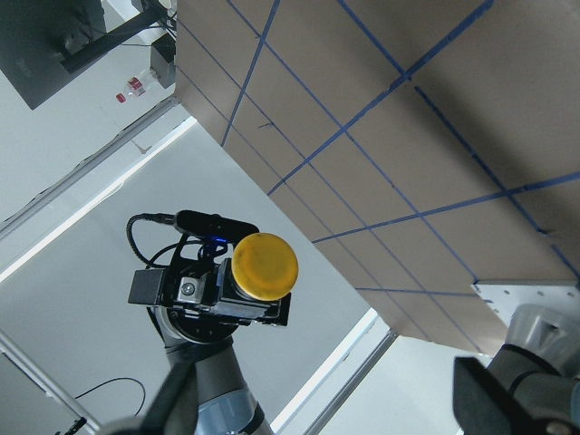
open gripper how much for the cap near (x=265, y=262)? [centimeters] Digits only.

4.7

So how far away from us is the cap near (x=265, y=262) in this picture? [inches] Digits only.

11.9

